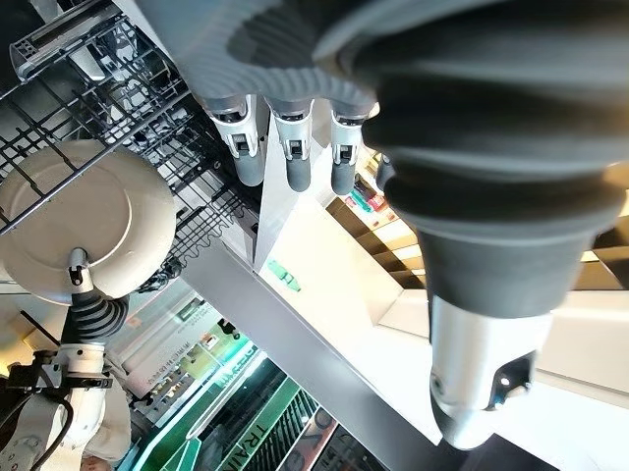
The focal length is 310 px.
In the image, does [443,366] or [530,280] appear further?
[443,366]

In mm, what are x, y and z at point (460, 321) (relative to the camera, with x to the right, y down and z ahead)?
(37, 18, 83)

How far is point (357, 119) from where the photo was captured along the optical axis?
0.411 feet

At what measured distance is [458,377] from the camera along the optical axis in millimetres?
95

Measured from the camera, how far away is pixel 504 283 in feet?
0.23

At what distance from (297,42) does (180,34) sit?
27mm

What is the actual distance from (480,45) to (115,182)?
390mm

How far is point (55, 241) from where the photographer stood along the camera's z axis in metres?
0.33

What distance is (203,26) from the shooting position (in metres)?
0.07

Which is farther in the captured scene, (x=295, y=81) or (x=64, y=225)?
(x=64, y=225)

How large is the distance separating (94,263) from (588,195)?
1.297 feet

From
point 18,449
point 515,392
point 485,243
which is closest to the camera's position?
point 485,243

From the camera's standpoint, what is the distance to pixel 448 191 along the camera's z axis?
0.06m

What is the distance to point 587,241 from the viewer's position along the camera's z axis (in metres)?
0.06

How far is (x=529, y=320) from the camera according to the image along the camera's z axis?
0.08 meters

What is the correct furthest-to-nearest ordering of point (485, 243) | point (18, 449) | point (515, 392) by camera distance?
point (18, 449) → point (515, 392) → point (485, 243)

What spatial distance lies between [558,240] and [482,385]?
0.05 meters

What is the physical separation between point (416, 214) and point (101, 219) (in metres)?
0.37

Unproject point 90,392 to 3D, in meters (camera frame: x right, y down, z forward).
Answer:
(-0.238, 0.143, 0.320)

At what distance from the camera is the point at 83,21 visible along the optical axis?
1.071 ft

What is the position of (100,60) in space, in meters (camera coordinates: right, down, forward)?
(-0.298, -0.263, 0.416)

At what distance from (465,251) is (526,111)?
0.098 feet

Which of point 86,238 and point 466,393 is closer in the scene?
point 466,393
